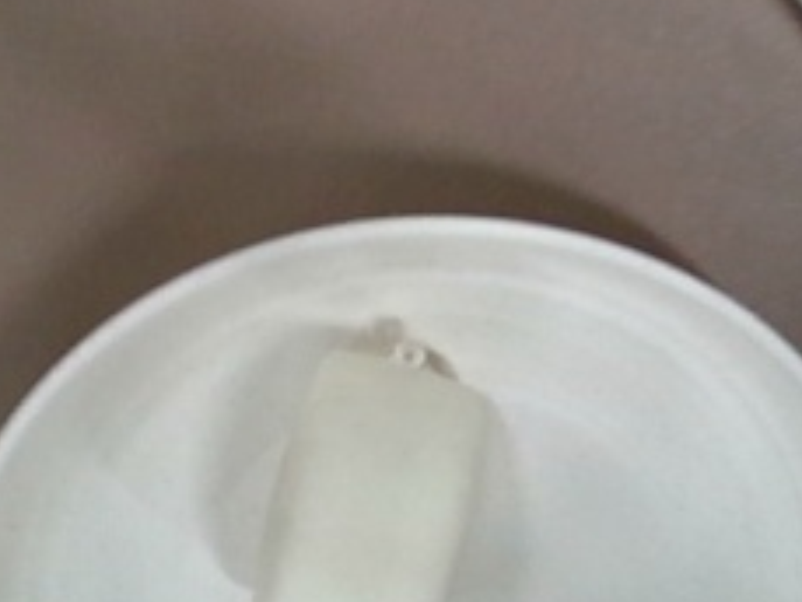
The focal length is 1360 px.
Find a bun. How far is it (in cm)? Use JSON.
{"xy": [379, 505], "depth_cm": 24.4}
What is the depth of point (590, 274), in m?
0.251
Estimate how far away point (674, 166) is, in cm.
26.5
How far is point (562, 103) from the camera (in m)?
0.261
